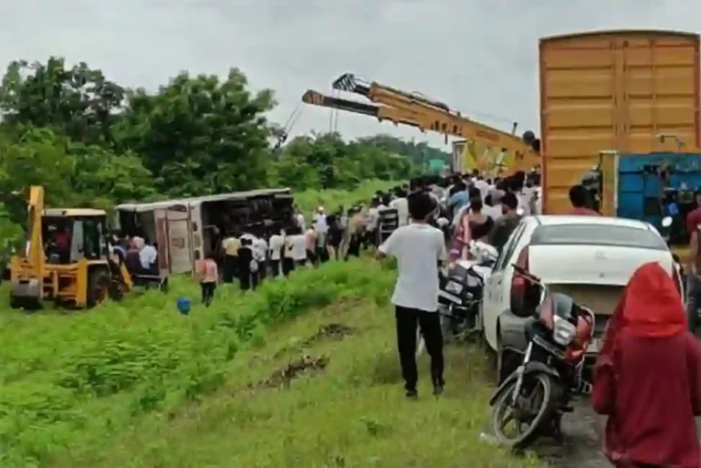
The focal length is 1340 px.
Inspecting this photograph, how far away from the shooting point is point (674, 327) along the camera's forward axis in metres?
5.58

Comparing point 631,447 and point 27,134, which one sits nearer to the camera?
point 631,447

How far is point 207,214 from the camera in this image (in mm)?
37094

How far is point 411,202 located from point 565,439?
212 cm

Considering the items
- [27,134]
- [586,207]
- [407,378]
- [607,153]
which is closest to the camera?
[407,378]

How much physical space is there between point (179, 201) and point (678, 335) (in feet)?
105

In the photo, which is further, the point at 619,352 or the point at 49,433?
the point at 49,433

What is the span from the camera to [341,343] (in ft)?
53.9

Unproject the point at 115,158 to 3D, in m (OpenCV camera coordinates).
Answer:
(-7.60, -2.45, 43.31)

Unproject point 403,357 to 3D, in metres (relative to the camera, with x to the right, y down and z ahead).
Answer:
(0.43, 0.99, 10.74)

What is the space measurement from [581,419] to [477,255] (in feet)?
10.7

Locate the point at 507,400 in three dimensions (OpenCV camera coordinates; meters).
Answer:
(1.07, 1.13, 9.09)

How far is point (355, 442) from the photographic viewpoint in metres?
9.30

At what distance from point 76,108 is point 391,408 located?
135 ft

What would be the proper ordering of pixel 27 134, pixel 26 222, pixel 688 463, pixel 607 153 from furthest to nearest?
pixel 27 134, pixel 26 222, pixel 607 153, pixel 688 463

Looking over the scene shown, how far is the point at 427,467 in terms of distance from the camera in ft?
27.7

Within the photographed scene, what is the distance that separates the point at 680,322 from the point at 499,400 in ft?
12.1

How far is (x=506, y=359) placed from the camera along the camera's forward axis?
10.2 meters

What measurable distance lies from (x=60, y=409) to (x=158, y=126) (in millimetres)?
30095

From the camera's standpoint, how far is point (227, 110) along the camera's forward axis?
1810 inches

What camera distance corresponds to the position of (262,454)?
30.8ft

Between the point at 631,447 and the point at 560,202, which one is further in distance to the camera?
the point at 560,202

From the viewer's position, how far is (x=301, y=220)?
3534 cm
